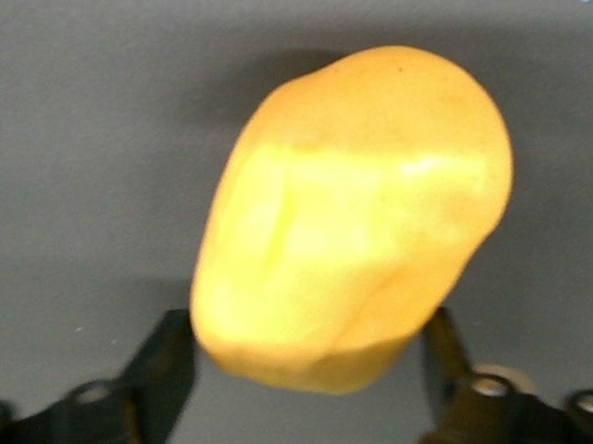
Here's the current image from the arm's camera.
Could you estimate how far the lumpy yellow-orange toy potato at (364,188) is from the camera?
Somewhere near 11.5 centimeters.
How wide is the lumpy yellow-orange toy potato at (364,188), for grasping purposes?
Probably around 6.0 centimeters.
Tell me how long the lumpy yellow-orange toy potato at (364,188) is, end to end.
Looks like 8.9 centimeters.
